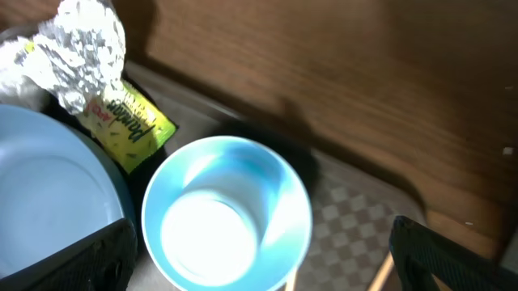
Input: The gripper needs to line up with the yellow-green wrapper; what side-to-side move does that take (inches)?
Output: Left 4.3 inches.
Input: Work out how far the gripper fingertips are from the pale blue cup. Report lengths in inches.
Output: 2.0 inches.
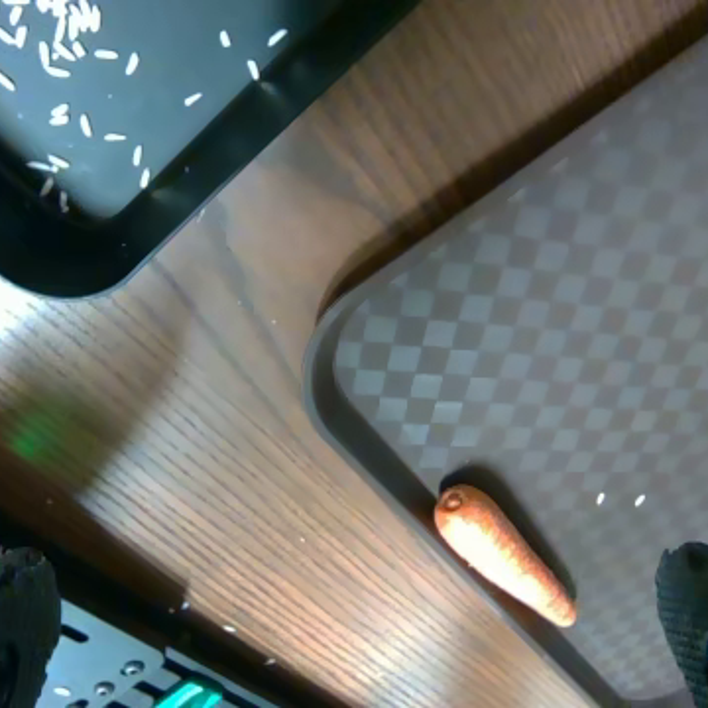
Input: The gripper needs to line up with the black tray at (x=65, y=254); what side-to-side move does that take (inches)?
Output: Left 3.5 inches.
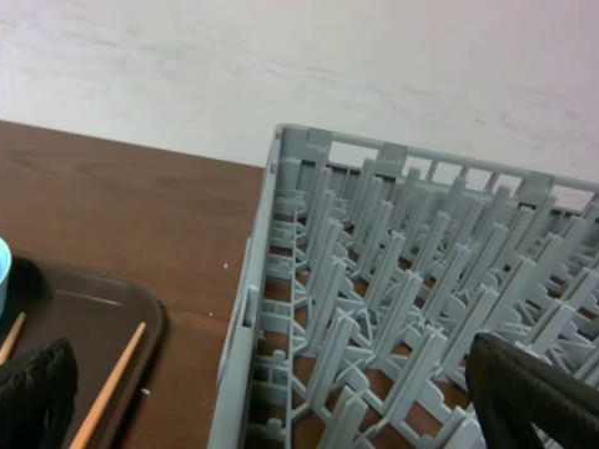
Input: The gripper needs to line up with the chopstick at (x=86, y=428); what side-to-side move does that take (inches)?
Output: Left 4.0 inches.
